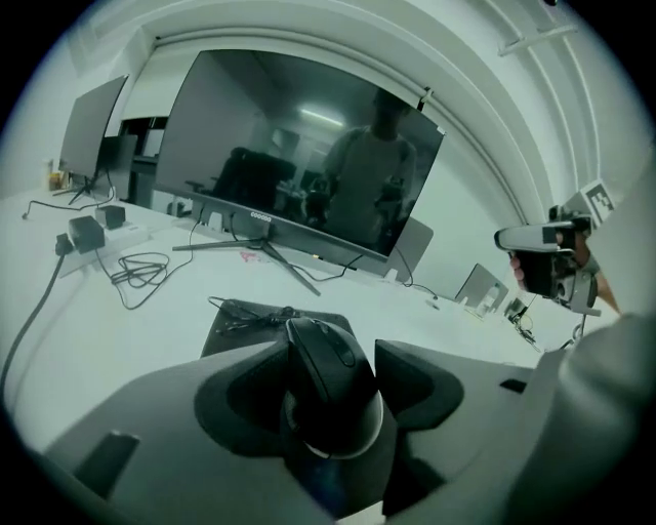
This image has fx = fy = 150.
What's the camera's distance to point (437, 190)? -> Looks like 51.0 centimeters.
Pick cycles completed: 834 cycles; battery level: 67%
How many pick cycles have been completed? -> 834 cycles
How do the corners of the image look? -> Dark, with a fisheye vignette.
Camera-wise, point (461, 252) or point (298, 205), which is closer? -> Point (298, 205) is closest.
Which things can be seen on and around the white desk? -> There are monitors, a computer mouse, black cables, power adapters, and a person's hand holding a device.
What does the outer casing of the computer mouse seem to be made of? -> It seems to be made of plastic.
